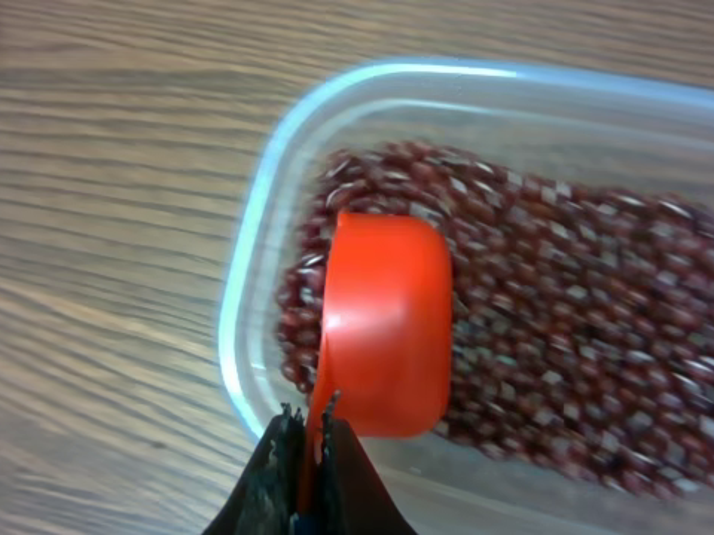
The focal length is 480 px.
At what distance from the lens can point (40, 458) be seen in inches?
7.69

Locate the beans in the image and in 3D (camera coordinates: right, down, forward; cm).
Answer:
(594, 327), at (7.7, 2.0, 16.3)

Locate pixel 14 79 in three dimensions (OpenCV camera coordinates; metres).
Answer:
(-0.170, -0.093, 0.225)

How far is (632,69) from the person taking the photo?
19.9 centimetres

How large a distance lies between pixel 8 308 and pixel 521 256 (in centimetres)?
21.8

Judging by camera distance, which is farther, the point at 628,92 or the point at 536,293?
the point at 628,92

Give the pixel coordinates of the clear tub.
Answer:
(252, 223)

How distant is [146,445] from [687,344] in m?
0.196

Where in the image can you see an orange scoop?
(387, 321)

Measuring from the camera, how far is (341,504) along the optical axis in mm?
61

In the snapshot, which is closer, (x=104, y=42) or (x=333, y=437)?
(x=333, y=437)

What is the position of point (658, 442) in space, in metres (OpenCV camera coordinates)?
(0.088, 0.051, 0.147)

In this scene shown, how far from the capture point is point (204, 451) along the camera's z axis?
19.0 centimetres

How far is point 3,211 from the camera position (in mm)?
214

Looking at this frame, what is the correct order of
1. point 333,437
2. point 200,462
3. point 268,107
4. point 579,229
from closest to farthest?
point 333,437 < point 579,229 < point 200,462 < point 268,107

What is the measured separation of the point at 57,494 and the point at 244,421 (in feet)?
0.288

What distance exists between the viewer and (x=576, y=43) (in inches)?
7.98

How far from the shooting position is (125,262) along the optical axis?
8.08 inches

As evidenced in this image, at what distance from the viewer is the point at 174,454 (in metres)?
0.191

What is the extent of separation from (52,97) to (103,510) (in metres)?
0.190
